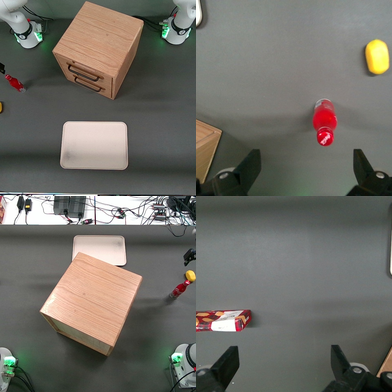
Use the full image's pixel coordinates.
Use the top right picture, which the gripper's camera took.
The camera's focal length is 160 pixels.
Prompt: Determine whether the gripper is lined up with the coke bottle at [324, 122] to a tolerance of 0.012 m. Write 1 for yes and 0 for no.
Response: 0

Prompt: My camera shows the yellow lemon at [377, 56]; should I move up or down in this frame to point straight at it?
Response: up

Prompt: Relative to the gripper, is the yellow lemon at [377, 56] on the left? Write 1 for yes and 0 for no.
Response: 0

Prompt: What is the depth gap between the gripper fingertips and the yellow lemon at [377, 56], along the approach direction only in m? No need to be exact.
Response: 0.23

